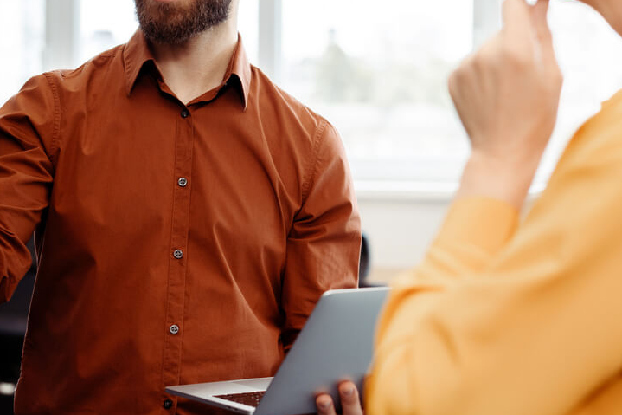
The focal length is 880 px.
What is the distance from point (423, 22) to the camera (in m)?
3.99

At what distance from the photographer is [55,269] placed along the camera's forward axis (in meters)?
1.33

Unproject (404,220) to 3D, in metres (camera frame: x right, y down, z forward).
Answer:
(0.38, 0.05, 3.61)

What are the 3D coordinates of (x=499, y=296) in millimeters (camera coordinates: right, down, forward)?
(127, 60, 607)

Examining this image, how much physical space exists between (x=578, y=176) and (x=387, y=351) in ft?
0.63

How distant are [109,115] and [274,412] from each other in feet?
1.82

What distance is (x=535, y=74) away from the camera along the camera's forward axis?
0.73m

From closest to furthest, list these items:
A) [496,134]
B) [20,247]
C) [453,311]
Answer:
[453,311], [496,134], [20,247]

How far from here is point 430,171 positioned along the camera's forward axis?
13.1 ft

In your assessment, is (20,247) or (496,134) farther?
(20,247)

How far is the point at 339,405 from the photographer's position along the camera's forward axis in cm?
124

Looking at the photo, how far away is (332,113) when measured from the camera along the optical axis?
411 centimetres

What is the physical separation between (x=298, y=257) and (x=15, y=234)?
1.46ft

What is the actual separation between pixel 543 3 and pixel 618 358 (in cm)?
33

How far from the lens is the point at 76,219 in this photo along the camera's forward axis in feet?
4.32

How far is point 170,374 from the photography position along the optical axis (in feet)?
4.28

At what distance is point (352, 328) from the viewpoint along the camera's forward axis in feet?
3.69

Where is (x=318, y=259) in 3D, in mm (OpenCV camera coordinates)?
(12, 83, 1417)

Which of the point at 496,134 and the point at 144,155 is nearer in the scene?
the point at 496,134

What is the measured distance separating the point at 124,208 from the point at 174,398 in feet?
0.96

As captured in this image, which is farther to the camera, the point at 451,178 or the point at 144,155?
the point at 451,178

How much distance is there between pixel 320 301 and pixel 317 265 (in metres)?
0.36

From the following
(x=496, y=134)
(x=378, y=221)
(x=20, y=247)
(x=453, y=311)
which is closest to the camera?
(x=453, y=311)
